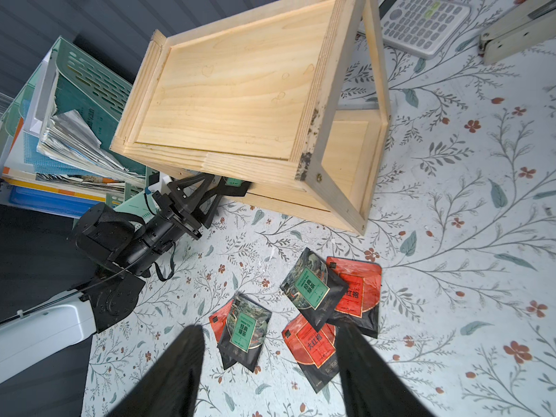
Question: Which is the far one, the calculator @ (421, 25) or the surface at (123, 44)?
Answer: the surface at (123, 44)

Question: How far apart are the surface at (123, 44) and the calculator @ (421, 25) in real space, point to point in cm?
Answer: about 59.0 cm

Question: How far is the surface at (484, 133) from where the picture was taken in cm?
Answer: about 31.0 cm

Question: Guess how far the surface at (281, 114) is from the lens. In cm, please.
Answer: about 20.3 cm

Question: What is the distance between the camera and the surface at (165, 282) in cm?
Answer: about 53.7 cm

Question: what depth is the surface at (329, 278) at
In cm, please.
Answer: about 35.5 cm

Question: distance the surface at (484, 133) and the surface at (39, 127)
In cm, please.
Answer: about 69.3 cm

